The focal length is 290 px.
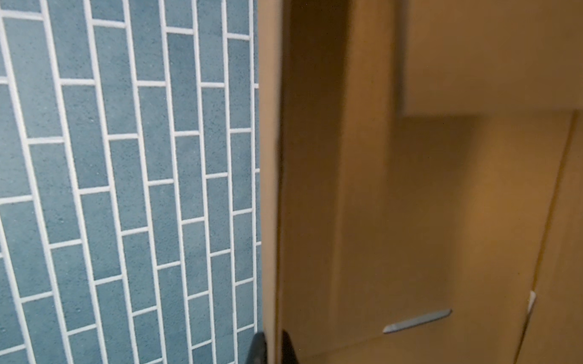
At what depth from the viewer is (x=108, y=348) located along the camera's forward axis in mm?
403

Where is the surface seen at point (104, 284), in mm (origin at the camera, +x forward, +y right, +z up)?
(383, -261, -133)

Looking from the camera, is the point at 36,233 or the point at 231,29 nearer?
the point at 36,233

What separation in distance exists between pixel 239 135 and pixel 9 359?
1.339ft

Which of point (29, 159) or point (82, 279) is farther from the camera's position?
point (82, 279)

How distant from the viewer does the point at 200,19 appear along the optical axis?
1.246 ft

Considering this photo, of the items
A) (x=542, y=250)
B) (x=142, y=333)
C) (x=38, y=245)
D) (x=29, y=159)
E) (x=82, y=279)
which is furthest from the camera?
(x=142, y=333)

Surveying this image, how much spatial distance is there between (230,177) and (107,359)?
0.305 meters

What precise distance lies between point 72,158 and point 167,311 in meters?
0.250

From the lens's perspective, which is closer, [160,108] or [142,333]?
[160,108]

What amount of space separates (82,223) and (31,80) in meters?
0.169

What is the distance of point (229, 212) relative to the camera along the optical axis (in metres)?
0.456

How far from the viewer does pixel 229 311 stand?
1.615ft

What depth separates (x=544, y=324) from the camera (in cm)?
21.5

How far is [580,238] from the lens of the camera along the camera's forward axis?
0.633ft

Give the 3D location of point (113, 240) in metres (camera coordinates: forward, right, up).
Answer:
(0.376, -0.245, -0.074)

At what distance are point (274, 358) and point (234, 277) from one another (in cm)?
43.2

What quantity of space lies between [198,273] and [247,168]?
0.173 meters

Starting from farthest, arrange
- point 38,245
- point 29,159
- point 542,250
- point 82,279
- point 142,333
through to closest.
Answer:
point 142,333
point 82,279
point 38,245
point 29,159
point 542,250

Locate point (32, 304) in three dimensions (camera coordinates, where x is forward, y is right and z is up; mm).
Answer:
(346, -335, -147)

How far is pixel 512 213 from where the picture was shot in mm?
195

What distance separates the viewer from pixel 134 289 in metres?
0.404

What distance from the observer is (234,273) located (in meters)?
0.485
